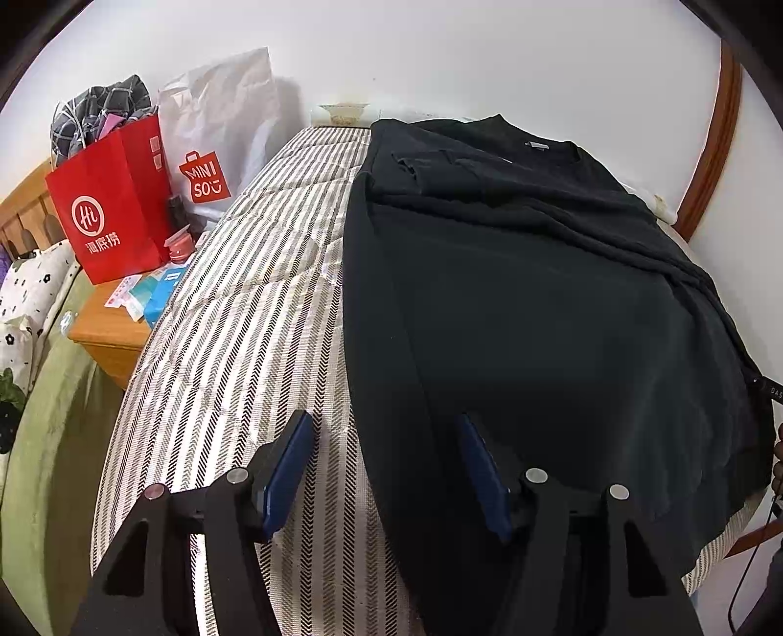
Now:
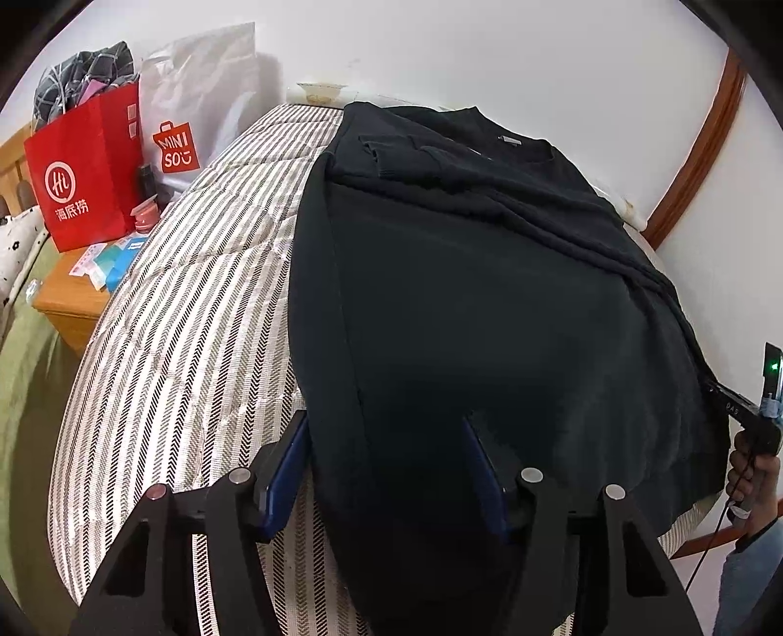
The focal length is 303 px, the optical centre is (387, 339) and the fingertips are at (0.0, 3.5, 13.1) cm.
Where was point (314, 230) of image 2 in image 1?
[363, 251]
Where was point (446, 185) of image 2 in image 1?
[486, 198]
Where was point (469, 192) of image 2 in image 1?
[509, 204]
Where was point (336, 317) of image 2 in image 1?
[400, 344]
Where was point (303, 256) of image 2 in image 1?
[354, 278]
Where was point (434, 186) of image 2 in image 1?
[475, 199]
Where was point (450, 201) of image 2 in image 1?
[492, 214]
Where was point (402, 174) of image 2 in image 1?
[442, 190]
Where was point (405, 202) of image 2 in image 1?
[448, 218]
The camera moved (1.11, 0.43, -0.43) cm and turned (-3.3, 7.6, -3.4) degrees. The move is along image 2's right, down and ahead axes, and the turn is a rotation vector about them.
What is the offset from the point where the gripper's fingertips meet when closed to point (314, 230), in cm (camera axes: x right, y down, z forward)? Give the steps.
Match in image 1: (363, 251)
Lens distortion: too large to triangulate
Estimated depth: about 16.3 cm
Right of the camera: about -4.2 cm
Down from the camera: about -6.3 cm
From the fingertips = (right, down, depth) - fingertips = (-4.2, -6.3, 16.3) - (0.0, 3.5, 13.1) = (-4.2, -9.8, 3.2) cm
If I closed now, would that point be between the fingertips? no
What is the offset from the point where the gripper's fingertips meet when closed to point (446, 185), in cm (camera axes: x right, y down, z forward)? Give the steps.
Match in image 1: (486, 198)
Lens distortion: too large to triangulate
Estimated depth: about 24.0 cm
Right of the camera: about 5.2 cm
Down from the camera: about -13.7 cm
From the fingertips = (right, down, depth) - fingertips = (5.2, -13.7, 24.0) - (0.0, 3.5, 13.1) = (5.2, -17.2, 10.9) cm
If I closed now, would that point be between the fingertips? no
